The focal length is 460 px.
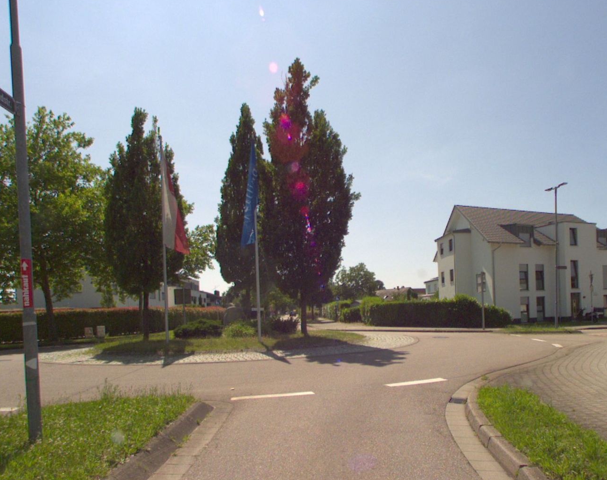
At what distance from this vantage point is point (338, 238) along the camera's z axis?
62.4 feet

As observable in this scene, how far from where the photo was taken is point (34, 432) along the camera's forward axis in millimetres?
5035

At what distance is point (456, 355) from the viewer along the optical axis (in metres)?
13.3

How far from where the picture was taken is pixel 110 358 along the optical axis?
15204 millimetres

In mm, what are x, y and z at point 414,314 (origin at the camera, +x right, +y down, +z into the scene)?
(8716, 5724, 34683)

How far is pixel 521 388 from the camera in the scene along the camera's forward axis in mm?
7026

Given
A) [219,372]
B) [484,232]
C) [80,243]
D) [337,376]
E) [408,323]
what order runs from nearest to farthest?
[337,376] < [219,372] < [80,243] < [408,323] < [484,232]

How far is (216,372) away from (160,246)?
9.62m

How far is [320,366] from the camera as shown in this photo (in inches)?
459

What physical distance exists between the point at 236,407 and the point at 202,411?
681 millimetres

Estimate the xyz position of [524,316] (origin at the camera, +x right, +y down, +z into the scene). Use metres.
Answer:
(19.13, 6.40, 37.82)

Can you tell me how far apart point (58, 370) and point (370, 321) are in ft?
99.1

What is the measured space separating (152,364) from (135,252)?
7.03 meters

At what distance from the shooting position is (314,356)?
13.9 meters

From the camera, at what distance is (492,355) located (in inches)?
520

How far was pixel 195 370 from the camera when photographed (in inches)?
460

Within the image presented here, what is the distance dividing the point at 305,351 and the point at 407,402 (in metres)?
8.00

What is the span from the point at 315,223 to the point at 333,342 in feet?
16.9

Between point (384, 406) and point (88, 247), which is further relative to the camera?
point (88, 247)

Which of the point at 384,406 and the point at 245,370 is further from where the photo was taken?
the point at 245,370

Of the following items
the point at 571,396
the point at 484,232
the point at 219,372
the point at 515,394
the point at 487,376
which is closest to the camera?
the point at 515,394

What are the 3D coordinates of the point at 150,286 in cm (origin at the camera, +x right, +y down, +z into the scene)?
(-635, 198, 1943)
